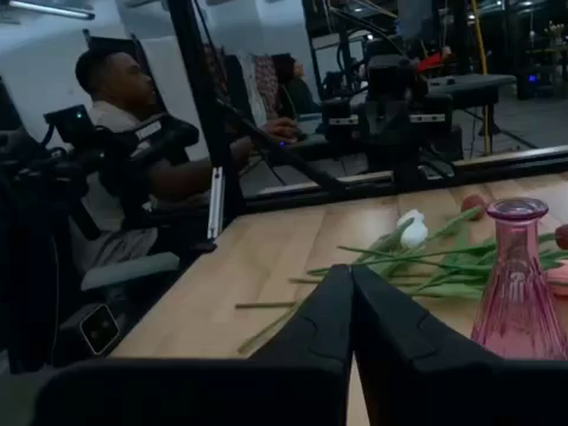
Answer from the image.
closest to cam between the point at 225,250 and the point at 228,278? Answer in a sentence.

The nearer to the camera, of the point at 225,250 and the point at 228,278, is the point at 228,278.

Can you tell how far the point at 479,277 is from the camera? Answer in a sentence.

Relative to the camera, the point at 479,277 sits at a depth of 0.380 m.

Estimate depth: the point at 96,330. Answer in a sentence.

Seen from the camera, the point at 96,330 lies at a depth of 0.432 m.

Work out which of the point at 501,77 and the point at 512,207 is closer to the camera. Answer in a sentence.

Comparing the point at 501,77 with the point at 512,207, the nearer to the camera is the point at 512,207.

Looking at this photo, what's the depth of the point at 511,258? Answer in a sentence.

In this image, the depth of the point at 511,258 is roughly 0.212 m.

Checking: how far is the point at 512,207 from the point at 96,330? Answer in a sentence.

A straight line from the point at 512,207 to the point at 96,330 would be 0.422 m long.

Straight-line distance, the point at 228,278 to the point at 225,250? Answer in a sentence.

Measured in 3D, the distance from the point at 228,278 to the point at 225,250 is 0.106 m.

